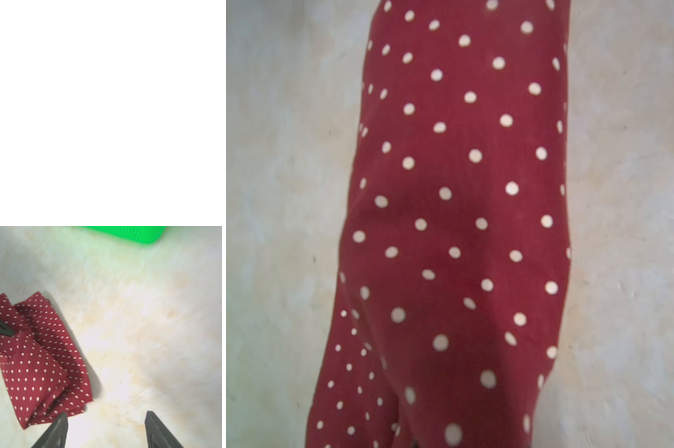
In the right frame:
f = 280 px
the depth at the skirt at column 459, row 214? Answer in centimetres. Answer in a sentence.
Measured from the camera, the skirt at column 459, row 214 is 9.4 centimetres away.
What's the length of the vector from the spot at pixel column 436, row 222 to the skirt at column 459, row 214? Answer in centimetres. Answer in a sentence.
The spot at pixel column 436, row 222 and the skirt at column 459, row 214 are 0.8 centimetres apart.
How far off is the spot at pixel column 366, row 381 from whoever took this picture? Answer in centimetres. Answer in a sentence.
Judging by eye, the spot at pixel column 366, row 381 is 13.0 centimetres from the camera.
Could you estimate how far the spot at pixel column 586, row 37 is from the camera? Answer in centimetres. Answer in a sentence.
From where the picture was taken, the spot at pixel column 586, row 37 is about 13.3 centimetres away.
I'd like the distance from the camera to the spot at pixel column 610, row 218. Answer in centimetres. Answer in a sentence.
The spot at pixel column 610, row 218 appears at a camera distance of 11.6 centimetres.
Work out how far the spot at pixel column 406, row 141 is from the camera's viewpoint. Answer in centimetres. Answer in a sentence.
The range from the camera to the spot at pixel column 406, row 141 is 9.9 centimetres.
